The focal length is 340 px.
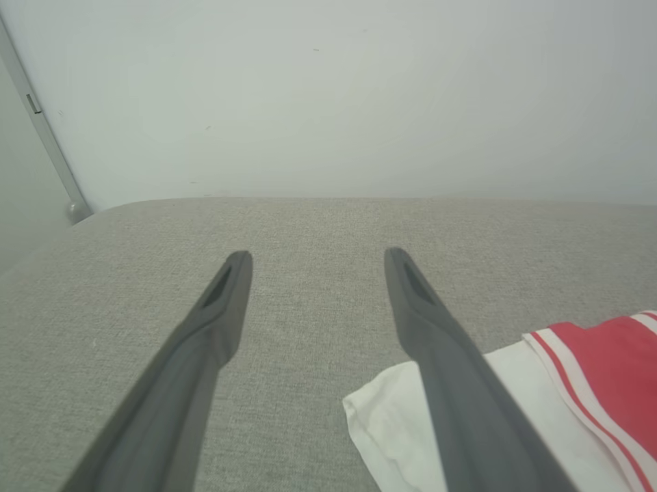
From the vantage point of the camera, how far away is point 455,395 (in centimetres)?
6.3

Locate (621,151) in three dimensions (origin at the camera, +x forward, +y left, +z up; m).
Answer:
(0.531, -0.492, 0.159)

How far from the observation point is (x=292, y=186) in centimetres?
65.9

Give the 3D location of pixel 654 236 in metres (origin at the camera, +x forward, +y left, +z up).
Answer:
(0.318, -0.327, 0.009)

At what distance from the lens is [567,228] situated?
13.22 inches

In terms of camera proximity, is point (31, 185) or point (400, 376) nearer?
point (400, 376)

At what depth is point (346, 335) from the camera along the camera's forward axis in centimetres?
23.3

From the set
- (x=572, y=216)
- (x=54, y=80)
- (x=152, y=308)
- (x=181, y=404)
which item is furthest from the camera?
(x=54, y=80)

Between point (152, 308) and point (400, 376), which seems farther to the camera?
point (152, 308)

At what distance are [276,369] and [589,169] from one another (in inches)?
24.73

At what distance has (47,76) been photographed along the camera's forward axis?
60.1 centimetres

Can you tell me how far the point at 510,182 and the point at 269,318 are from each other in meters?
0.53

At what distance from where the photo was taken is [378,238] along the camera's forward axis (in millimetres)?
335

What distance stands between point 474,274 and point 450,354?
0.756ft

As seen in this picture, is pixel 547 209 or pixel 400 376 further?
pixel 547 209

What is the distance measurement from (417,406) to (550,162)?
0.55 meters

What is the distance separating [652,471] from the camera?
15.0cm

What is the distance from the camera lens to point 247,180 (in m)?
0.67

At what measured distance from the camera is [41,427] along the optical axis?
0.19 meters

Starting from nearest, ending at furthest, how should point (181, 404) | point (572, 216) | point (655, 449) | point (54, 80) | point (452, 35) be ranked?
point (181, 404) → point (655, 449) → point (572, 216) → point (452, 35) → point (54, 80)

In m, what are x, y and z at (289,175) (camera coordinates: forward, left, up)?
(0.648, 0.077, 0.137)

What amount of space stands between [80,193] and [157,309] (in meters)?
0.66

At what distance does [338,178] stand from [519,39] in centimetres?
35.7
